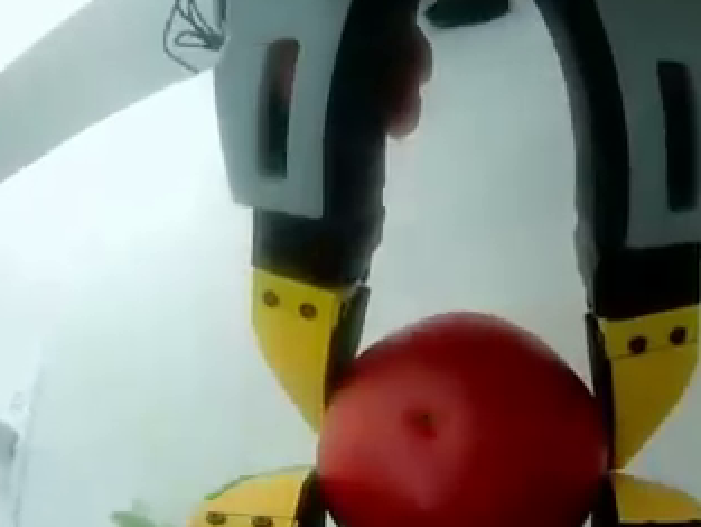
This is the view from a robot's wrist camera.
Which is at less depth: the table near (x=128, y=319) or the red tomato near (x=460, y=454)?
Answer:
red tomato
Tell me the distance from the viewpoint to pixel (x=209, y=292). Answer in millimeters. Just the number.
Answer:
340
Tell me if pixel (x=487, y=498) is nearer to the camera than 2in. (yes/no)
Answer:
No
